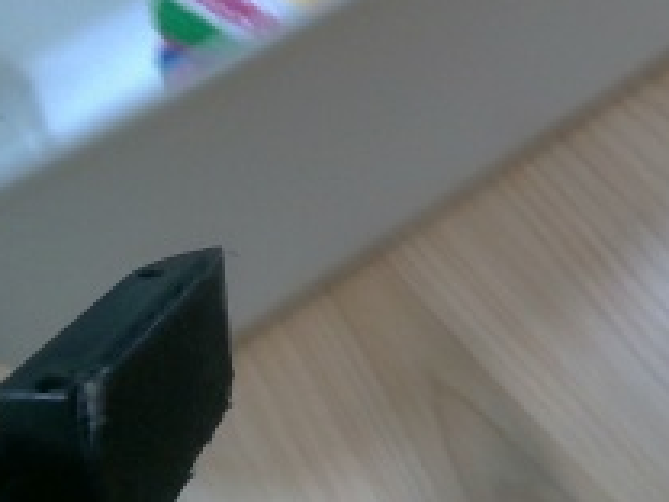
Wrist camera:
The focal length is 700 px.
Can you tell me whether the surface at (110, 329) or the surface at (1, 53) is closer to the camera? It's the surface at (110, 329).
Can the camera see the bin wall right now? Yes
